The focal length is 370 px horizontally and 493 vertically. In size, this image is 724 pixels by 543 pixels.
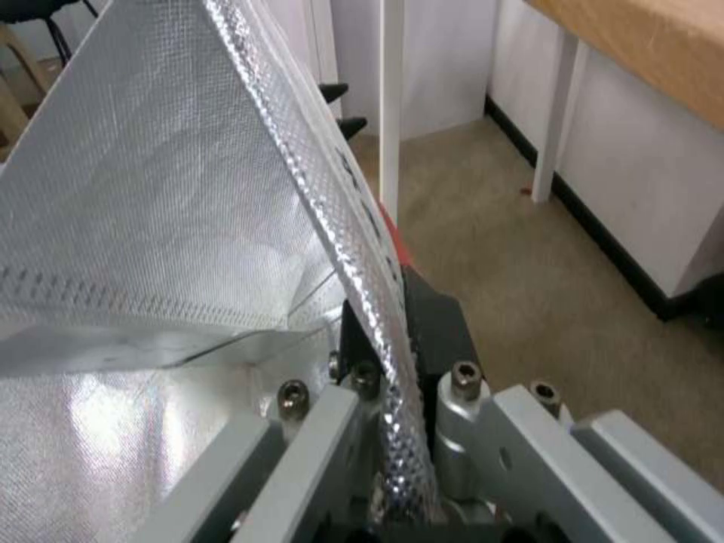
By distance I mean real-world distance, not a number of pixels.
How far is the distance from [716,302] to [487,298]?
521 mm

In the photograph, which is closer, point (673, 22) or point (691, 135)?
point (673, 22)

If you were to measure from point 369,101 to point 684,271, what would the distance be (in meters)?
1.094

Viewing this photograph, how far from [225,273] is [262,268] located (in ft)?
0.069

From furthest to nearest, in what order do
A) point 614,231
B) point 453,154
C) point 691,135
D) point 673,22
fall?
point 453,154, point 614,231, point 691,135, point 673,22

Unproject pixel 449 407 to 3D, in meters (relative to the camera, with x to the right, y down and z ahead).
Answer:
(0.021, 0.025, 0.089)

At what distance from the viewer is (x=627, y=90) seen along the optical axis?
0.893 metres

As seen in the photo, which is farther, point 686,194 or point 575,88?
point 575,88

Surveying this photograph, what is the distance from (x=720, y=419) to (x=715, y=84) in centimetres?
95.9

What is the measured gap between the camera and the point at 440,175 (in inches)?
53.00

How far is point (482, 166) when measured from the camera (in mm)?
1345

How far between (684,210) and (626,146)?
0.183 metres

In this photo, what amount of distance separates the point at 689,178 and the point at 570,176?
0.365 meters

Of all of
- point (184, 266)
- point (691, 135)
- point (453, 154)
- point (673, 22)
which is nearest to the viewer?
point (673, 22)

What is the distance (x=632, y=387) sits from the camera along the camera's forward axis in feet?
2.735

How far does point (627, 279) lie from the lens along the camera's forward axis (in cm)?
99.5

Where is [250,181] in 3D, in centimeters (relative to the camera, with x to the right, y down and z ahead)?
(-6.0, -3.6, 18.9)

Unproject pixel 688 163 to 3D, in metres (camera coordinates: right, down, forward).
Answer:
(0.711, -0.180, 0.787)

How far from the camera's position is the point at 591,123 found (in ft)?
3.342

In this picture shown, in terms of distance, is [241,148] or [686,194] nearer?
[241,148]

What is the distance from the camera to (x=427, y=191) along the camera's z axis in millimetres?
1301

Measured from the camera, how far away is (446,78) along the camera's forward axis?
1.404m

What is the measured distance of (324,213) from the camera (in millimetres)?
92
